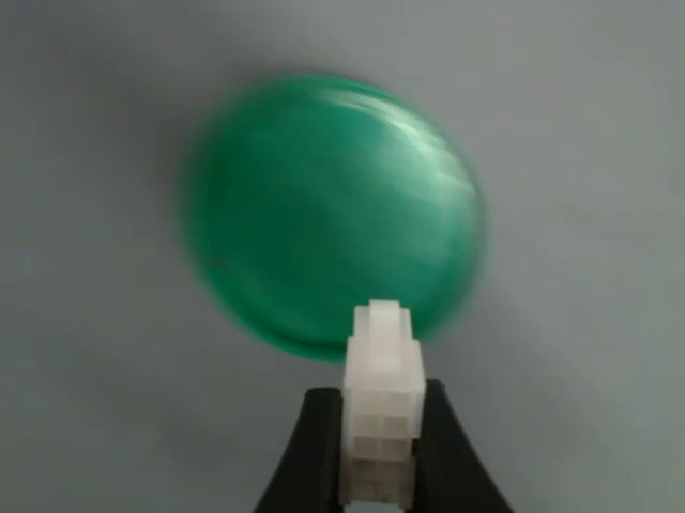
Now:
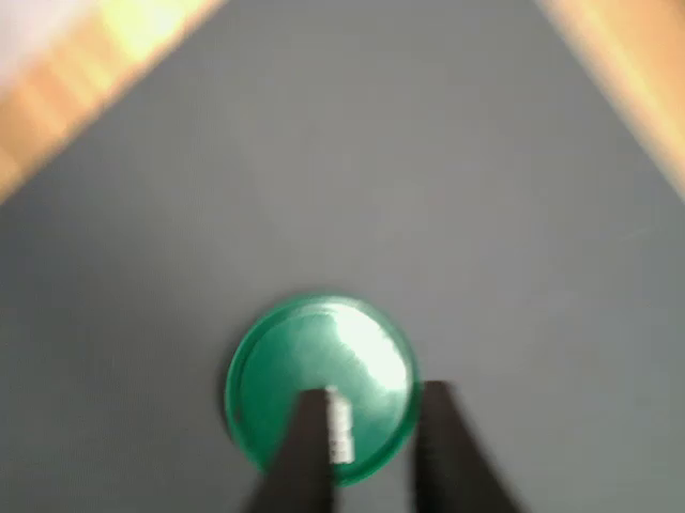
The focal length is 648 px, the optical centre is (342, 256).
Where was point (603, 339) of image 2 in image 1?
out of view
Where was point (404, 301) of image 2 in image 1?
[447, 108]
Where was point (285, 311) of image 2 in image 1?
[260, 126]
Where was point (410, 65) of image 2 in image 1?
out of view
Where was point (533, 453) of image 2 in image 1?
[640, 330]
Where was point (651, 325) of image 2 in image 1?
out of view
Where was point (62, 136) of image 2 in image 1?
out of view
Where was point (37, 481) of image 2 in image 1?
out of view
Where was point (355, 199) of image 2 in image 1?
out of view
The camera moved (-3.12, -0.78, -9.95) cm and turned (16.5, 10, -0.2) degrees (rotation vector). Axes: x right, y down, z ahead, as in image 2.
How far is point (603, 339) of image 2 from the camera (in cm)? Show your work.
Match in image 1: out of view, so can't triangulate
Estimated depth ≈ 30.7 cm
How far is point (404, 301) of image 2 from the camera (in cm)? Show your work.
Match in image 1: (447, 108)
Lens distortion: small
With the camera's turn undone = (447, 108) rotated by (-16.5, -10, 0.2) degrees = (331, 298)
Disparity in x = 331 − 404 = -73 px
Pixels from centre = 331 − 342 = -11 px
Depth = (focal length × move right − pixels from centre × move ahead) ÷ disparity = (648 × (-3.12) − (-11) × (-9.95)) ÷ (-73) = (-2021.76 − 109.45) ÷ (-73) = -2131.21 ÷ (-73) = 29.2 cm
